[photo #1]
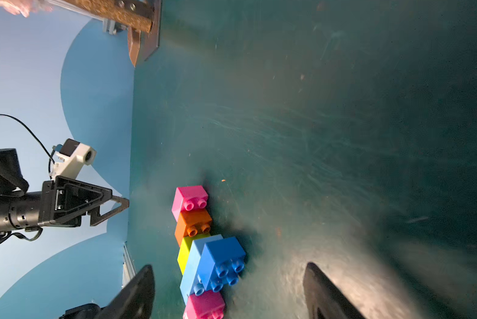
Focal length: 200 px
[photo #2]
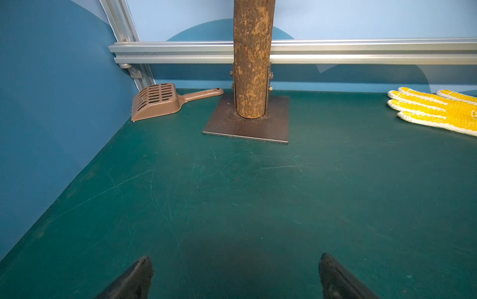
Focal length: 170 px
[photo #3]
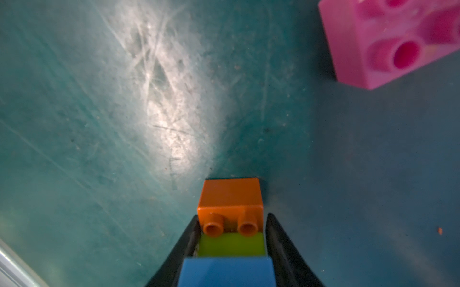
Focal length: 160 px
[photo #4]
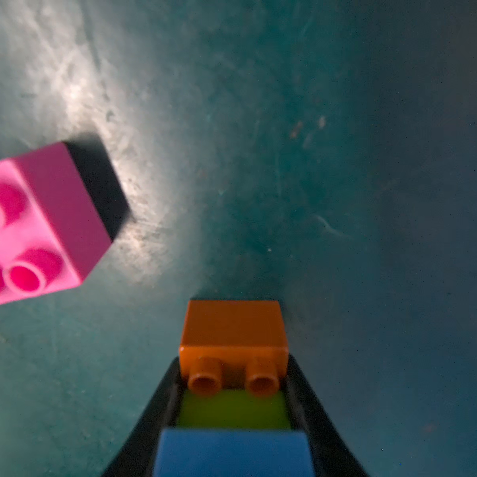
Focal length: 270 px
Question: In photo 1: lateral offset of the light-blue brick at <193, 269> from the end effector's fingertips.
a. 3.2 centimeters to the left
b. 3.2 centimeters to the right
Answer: a.

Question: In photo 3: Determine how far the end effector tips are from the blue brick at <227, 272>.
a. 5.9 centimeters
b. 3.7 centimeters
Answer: b.

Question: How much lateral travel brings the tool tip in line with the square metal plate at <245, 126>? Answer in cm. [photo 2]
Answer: 1.5 centimeters to the right.

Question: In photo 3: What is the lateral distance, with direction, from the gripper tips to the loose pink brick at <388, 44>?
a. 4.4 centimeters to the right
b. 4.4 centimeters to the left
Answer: a.

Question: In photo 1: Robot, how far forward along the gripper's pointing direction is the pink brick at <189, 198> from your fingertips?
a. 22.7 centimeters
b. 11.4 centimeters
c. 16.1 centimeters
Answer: b.

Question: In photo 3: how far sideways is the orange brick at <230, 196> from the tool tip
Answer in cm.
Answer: 0.4 centimeters to the left.

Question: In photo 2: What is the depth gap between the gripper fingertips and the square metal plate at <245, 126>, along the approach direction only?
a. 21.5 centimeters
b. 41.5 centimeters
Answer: a.

